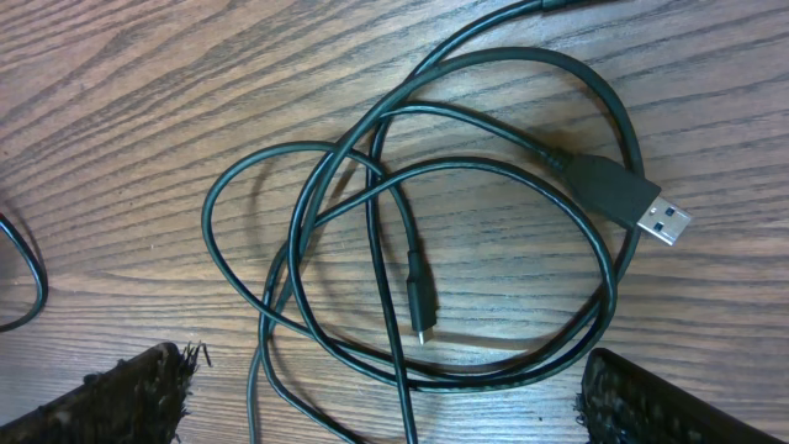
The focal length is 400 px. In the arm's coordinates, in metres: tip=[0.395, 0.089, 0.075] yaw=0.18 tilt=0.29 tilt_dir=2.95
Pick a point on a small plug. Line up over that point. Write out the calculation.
Small plug: pixel (423, 301)
Going straight down, the gripper lands at: (444, 243)
Error right in the picture ~ -0.007 m
Error up in the picture ~ -0.026 m
Picture right, in the arm's axes = (cos(yaw), sin(yaw)) = (cos(0.18), sin(0.18)) = (0.984, 0.179)
Picture up, in the arm's axes = (-sin(yaw), cos(yaw)) = (-0.179, 0.984)
Move = error right * picture right + error up * picture up = -0.007 * (0.984, 0.179) + (-0.026) * (-0.179, 0.984) = (-0.002, -0.027) m
New position = tip + move = (0.395, 0.089) + (-0.002, -0.027) = (0.393, 0.062) m
Distance to move = sqrt((-0.002)**2 + (-0.027)**2) = 0.027 m
Already lined up (within 0.02 m)? 0.027 >= 0.02, so no
